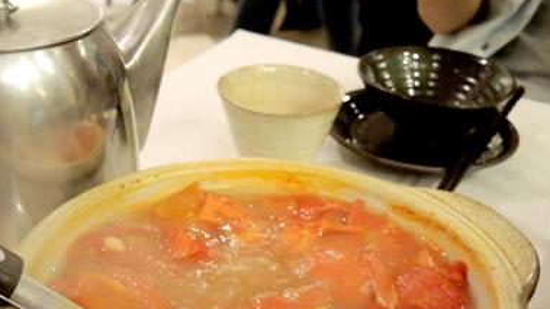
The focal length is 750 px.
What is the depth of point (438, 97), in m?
0.543
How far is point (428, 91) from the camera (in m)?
0.543
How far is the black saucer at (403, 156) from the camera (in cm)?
58.1
